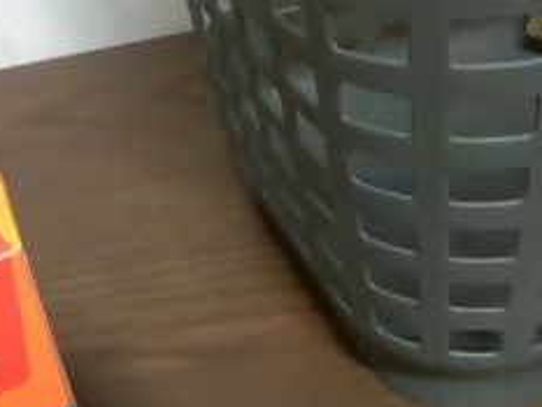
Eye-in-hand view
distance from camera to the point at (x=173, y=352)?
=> It's 335mm away.
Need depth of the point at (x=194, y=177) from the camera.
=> Depth: 446mm.
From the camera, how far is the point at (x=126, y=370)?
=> Looks like 329mm.
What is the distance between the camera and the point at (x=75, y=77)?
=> Roughly 572mm from the viewpoint.
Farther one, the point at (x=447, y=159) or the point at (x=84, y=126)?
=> The point at (x=84, y=126) is deeper.
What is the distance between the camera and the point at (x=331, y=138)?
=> Roughly 227mm.
